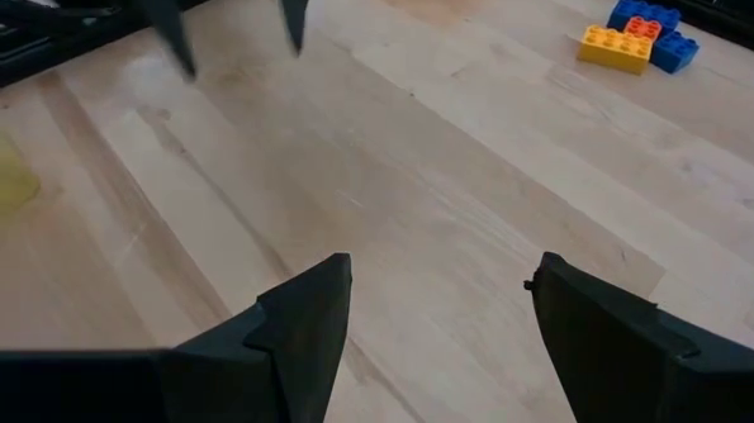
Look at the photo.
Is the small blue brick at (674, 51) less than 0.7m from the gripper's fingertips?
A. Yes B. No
A.
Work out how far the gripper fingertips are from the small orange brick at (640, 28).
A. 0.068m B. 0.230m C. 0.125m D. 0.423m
D.
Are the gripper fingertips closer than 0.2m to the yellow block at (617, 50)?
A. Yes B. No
B.
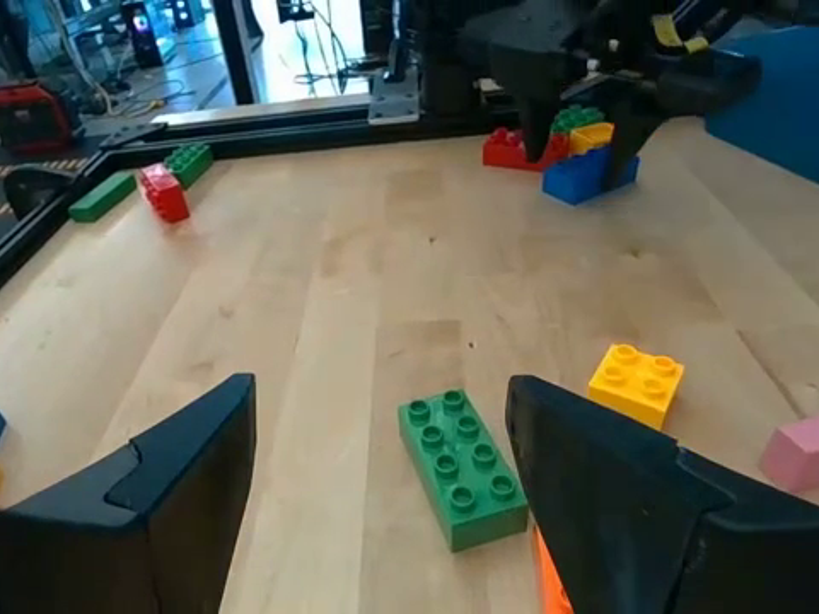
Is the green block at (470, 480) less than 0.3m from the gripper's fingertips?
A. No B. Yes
B.
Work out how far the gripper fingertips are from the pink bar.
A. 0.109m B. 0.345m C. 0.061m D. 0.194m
D.
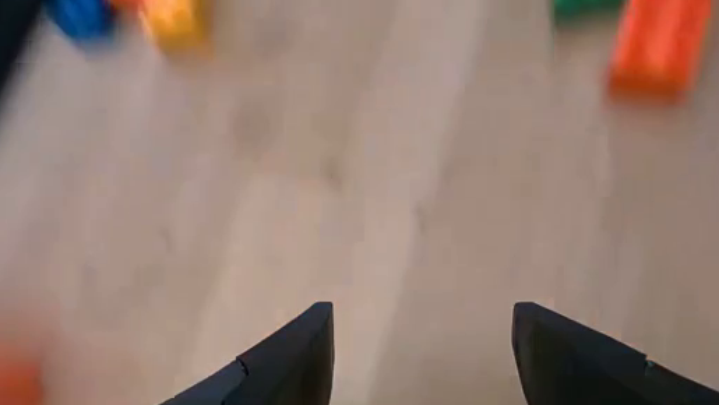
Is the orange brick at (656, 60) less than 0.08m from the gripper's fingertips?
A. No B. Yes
A.
